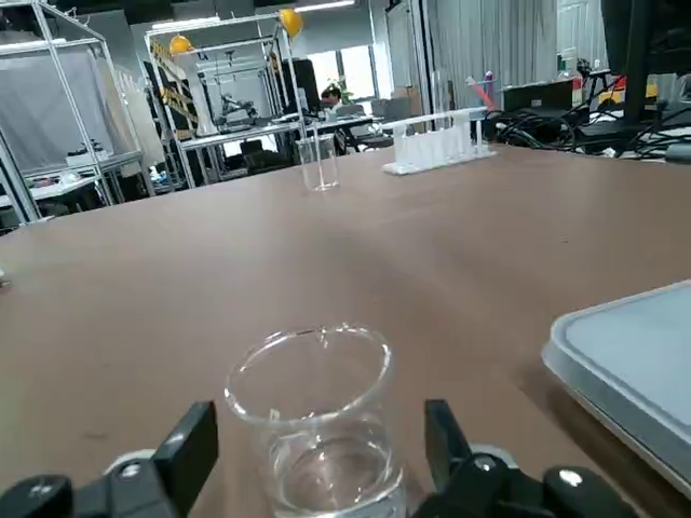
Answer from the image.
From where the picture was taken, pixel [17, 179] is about 107.2 cm away.
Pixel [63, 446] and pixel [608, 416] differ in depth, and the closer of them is pixel [608, 416].
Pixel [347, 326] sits 31.2 cm from the camera.
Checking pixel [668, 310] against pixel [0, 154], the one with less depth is pixel [668, 310].
